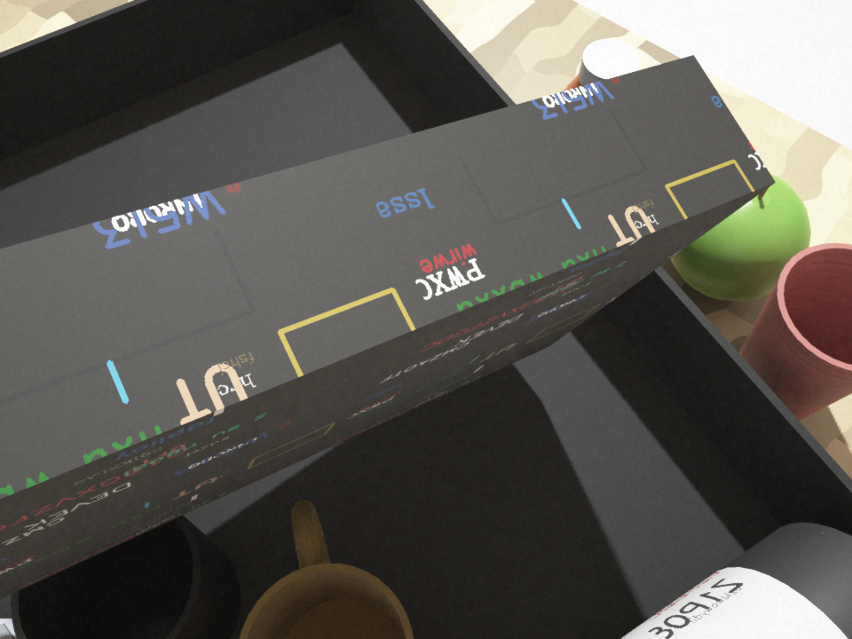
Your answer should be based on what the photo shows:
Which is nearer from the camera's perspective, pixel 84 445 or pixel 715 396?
pixel 84 445

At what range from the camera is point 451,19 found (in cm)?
58.2

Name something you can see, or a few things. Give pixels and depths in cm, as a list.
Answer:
- mug (325, 595): 36.9 cm

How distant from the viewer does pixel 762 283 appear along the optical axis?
42.4 centimetres

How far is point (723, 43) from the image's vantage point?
1737mm

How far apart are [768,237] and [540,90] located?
0.681ft

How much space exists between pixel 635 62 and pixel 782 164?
0.556ft

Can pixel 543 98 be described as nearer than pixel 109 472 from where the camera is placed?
No

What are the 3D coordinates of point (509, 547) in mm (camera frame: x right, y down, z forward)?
(43, 117, 399)

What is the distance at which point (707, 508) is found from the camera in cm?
40.8

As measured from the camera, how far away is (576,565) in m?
0.394

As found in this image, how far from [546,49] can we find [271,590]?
426 mm

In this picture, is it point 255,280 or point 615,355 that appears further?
point 615,355

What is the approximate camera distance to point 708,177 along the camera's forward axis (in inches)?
10.06

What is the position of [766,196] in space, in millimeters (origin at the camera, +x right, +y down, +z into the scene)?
(183, -66, 417)

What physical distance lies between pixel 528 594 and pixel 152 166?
1.168 feet

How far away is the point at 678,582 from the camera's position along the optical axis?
0.391 meters

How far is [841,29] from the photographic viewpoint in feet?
5.761
